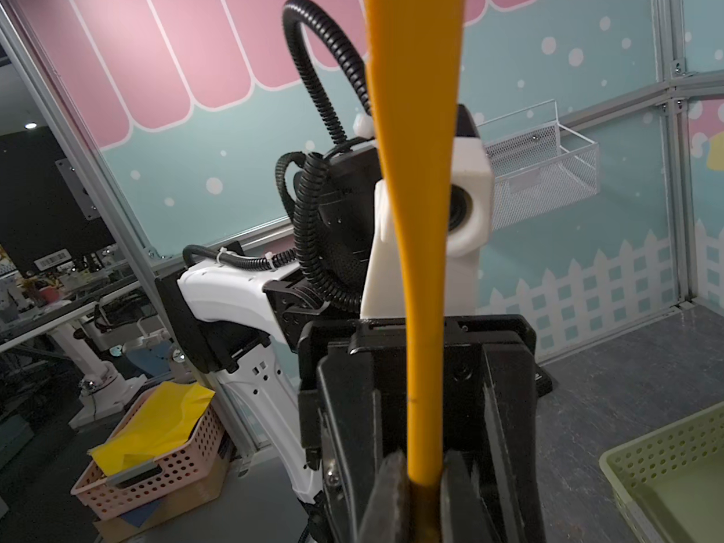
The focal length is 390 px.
1. Guess how far the spot at 83,4 is from the lens.
(a) 0.168 m (b) 0.662 m (c) 0.334 m
b
2. Guess how far the green basket at 722,408 is from the lens.
(a) 0.664 m (b) 0.289 m (c) 0.438 m (d) 0.191 m
c
3. Guess how far the spot at 616,481 is from the lens.
(a) 0.760 m (b) 0.424 m
b
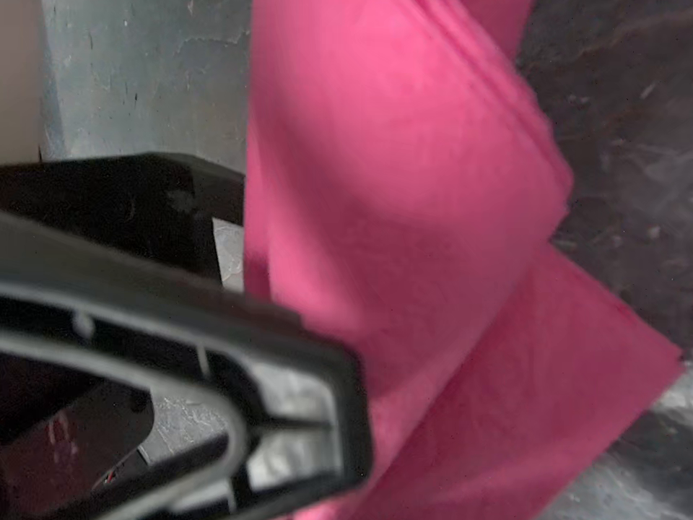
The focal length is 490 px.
4. Guess how far the spot at 639,17 is from the lens.
(a) 0.087 m (b) 0.136 m
a
5. Guess how far the spot at 5,100 is from the lens.
(a) 0.170 m (b) 0.291 m (c) 0.099 m (d) 0.499 m
c
6. Guess how far the spot at 646,284 is from the lens.
(a) 0.043 m (b) 0.092 m (c) 0.195 m (d) 0.413 m
b
